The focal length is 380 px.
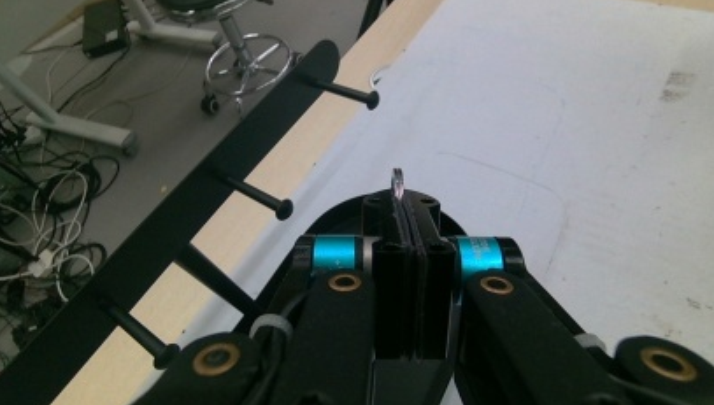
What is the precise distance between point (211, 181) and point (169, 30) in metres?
1.864

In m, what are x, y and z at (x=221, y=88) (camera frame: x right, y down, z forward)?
(-0.517, -0.436, 1.459)

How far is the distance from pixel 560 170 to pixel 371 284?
0.349 meters

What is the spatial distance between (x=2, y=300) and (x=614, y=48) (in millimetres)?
1645

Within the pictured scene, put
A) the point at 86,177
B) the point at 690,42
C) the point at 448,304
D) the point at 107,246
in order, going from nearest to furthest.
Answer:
the point at 448,304 → the point at 690,42 → the point at 107,246 → the point at 86,177

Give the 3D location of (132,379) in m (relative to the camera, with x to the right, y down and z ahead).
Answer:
(-0.194, 0.153, 0.328)

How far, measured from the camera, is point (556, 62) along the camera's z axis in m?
0.436

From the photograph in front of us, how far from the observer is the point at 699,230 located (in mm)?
311

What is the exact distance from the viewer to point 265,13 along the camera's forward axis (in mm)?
1757

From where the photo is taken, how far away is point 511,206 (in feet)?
1.142

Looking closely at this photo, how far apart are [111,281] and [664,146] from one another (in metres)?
0.450

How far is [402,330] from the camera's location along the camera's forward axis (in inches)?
3.35

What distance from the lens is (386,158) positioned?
1.304ft

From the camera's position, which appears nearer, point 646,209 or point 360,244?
point 360,244

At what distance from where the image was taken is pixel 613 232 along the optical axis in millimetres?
321

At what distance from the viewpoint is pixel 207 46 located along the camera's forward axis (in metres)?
1.647

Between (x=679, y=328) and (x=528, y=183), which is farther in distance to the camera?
(x=528, y=183)
